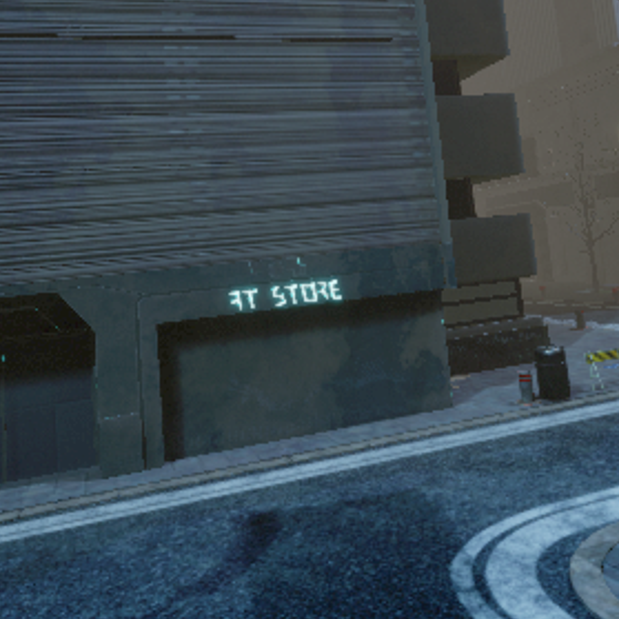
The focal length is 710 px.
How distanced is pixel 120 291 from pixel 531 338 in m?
9.91

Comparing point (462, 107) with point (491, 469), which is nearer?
point (491, 469)

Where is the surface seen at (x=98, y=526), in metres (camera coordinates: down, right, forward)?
(2.53, -2.55, 9.76)

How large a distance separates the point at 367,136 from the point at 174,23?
392cm

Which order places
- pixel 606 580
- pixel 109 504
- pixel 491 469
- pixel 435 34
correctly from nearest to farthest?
pixel 606 580 → pixel 491 469 → pixel 109 504 → pixel 435 34

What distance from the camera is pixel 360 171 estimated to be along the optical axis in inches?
495

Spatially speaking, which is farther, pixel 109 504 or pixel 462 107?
pixel 462 107

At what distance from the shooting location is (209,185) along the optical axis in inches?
467

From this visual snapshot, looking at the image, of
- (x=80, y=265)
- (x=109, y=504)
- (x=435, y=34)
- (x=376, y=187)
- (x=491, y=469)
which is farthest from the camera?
(x=435, y=34)

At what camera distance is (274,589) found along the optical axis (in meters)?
7.44

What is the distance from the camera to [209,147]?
1182cm

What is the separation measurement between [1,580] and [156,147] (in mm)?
6272

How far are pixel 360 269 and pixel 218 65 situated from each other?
171 inches

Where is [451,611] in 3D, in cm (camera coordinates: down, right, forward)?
(243, 123, 658)

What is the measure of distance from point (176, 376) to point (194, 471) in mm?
1547

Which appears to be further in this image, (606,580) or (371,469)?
(371,469)

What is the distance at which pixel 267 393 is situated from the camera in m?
12.6

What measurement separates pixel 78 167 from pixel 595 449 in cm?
878

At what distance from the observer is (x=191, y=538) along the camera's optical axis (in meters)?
8.99

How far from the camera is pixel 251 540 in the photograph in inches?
342

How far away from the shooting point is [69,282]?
1139cm

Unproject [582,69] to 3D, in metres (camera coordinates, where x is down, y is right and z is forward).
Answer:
(-13.42, 15.37, 37.03)

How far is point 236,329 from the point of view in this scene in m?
12.4
